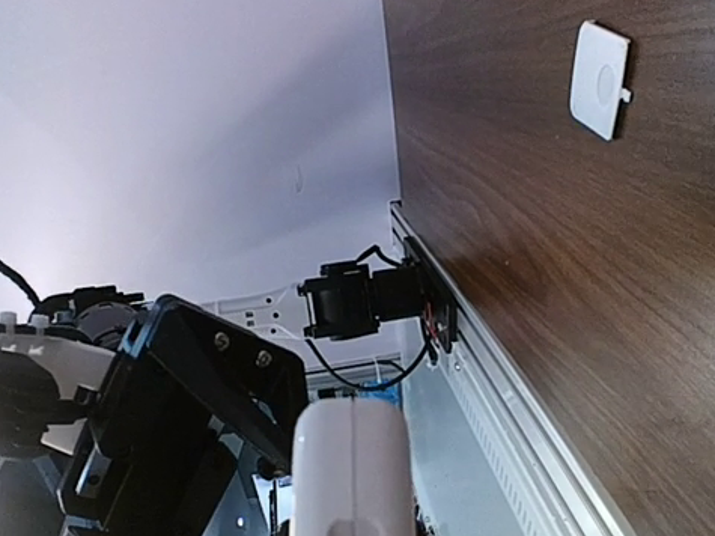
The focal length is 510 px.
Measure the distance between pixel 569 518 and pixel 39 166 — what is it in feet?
2.659

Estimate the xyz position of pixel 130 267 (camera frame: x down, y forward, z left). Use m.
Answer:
(-0.001, 0.762, 0.363)

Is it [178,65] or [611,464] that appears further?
[178,65]

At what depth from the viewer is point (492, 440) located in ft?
1.444

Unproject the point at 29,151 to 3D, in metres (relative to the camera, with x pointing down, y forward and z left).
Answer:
(-0.182, 0.665, 0.508)

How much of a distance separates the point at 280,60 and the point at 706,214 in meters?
0.626

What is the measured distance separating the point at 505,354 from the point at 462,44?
0.822 feet

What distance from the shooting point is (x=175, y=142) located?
0.696m

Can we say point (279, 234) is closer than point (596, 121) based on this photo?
No

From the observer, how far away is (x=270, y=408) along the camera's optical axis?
18.9 centimetres

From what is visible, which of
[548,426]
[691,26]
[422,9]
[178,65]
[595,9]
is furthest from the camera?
[178,65]

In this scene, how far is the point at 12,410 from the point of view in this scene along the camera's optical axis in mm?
149

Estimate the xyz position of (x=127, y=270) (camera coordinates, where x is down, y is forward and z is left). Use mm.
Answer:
(3, 762, 368)

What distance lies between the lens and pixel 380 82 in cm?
69.7

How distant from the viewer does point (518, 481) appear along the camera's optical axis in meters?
0.378

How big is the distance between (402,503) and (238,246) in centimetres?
73.1

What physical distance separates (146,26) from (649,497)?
0.759 meters

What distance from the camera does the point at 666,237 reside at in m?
0.185

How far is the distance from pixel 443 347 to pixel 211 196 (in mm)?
409

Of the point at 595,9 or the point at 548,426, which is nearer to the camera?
the point at 595,9

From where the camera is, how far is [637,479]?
0.216 metres

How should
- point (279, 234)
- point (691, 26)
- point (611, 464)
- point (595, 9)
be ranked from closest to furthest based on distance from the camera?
point (691, 26)
point (595, 9)
point (611, 464)
point (279, 234)

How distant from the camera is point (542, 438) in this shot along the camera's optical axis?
33.6cm
